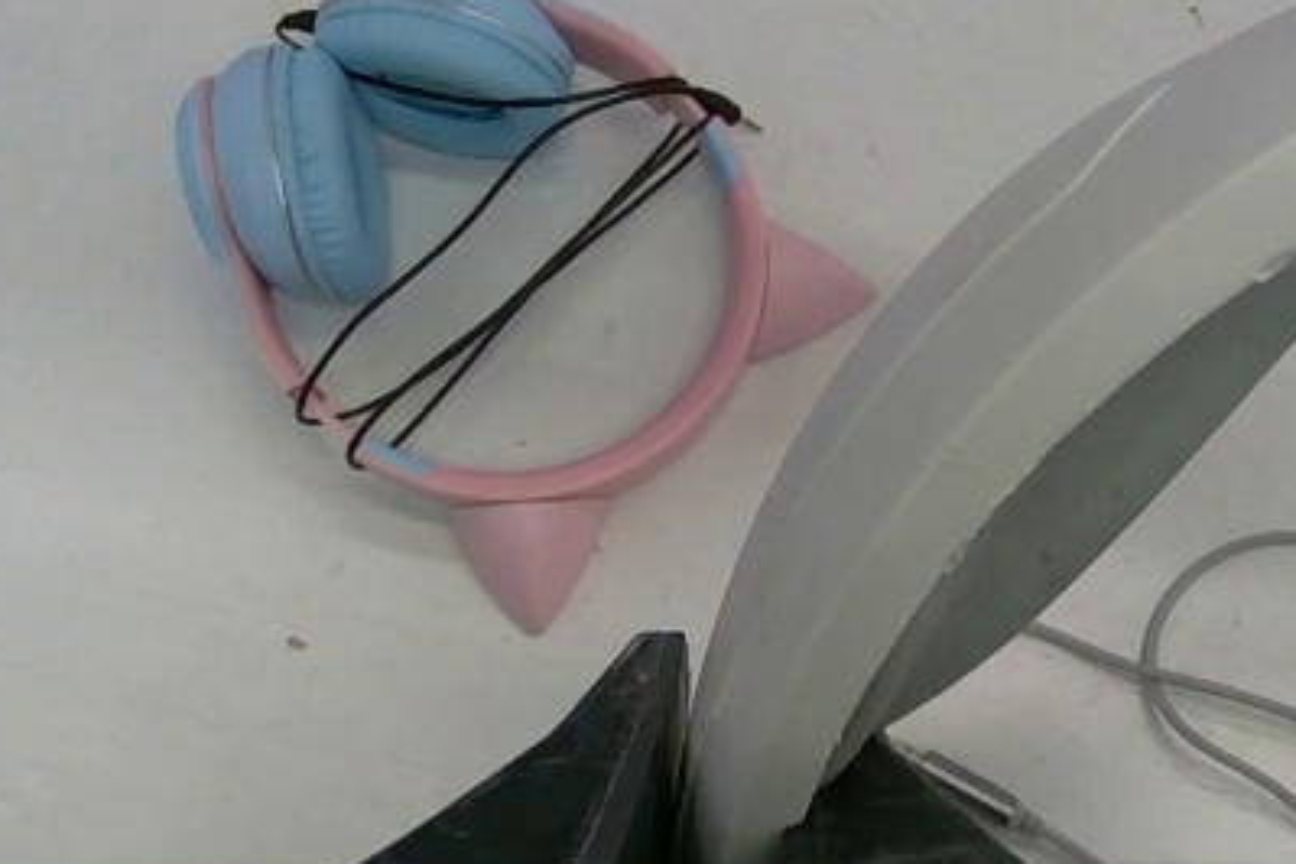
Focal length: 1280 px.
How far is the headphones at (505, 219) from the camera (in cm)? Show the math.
Physical size ~ 17.3 cm
Edge pixels: (307, 420), (664, 60)
Size in pixels = sqrt((664 - 307)**2 + (420 - 60)**2) = 507 px
Distance from the camera = focal length * physical size / size in pixels = 1280 * 17.3 / 507 = 43.7 cm
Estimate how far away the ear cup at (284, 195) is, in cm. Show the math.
Physical size ~ 7.8 cm
Edge pixels: (284, 47), (284, 290)
Size in pixels = 290 - 47 = 243 px
Distance from the camera = focal length * physical size / size in pixels = 1280 * 7.8 / 243 = 41.1 cm
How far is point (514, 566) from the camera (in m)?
0.420
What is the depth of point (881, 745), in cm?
10.7
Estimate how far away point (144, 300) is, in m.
0.466
